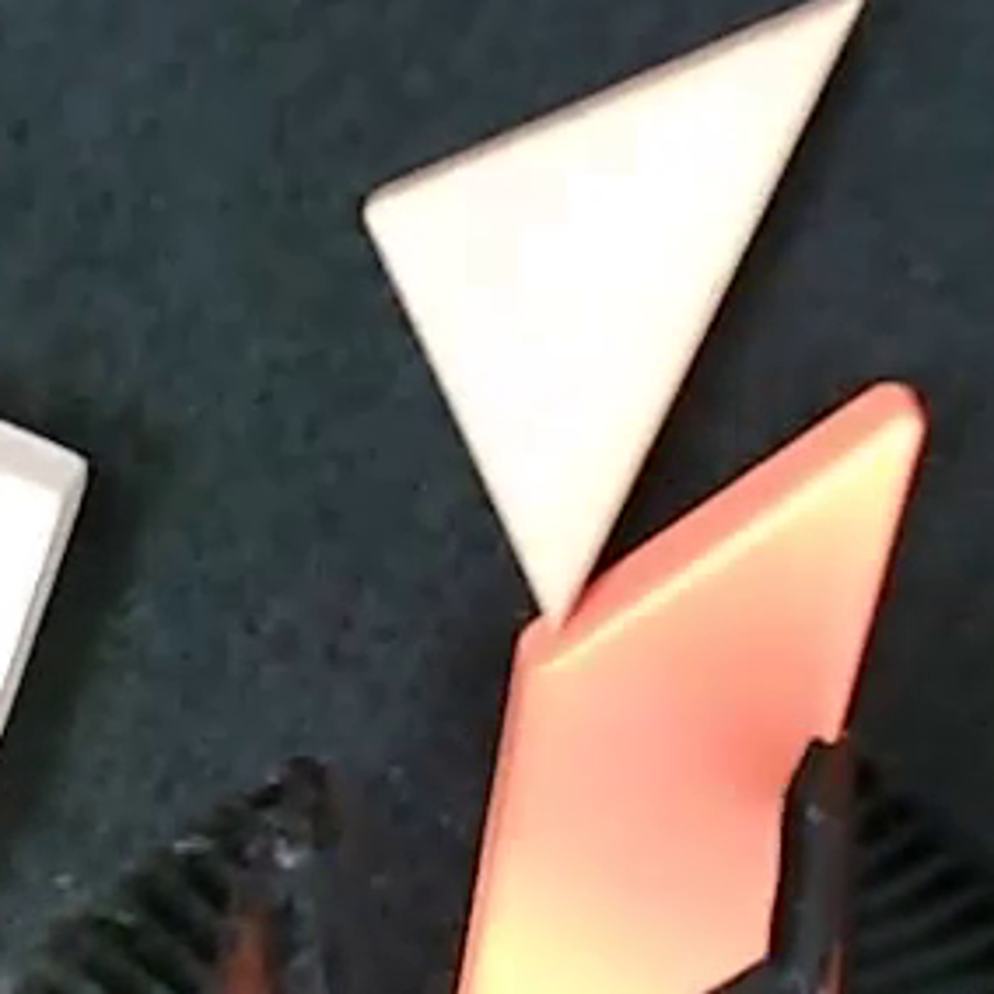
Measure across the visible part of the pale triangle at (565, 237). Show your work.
Real size ~ 2.4 cm
Opposite edges: (425, 169), (715, 309)
Size in the image = sqrt((715 - 425)**2 + (309 - 169)**2) = 322 px
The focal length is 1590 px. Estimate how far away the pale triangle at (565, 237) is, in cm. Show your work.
Depth = focal length * real size / size in the image = 1590 * 2.4 / 322 = 11.9 cm
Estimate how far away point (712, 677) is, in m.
0.130
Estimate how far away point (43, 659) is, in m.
0.135
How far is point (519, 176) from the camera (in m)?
0.115
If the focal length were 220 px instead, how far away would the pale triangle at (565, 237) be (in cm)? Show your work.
Depth = focal length * real size / size in the image = 220 * 2.4 / 322 = 1.6 cm
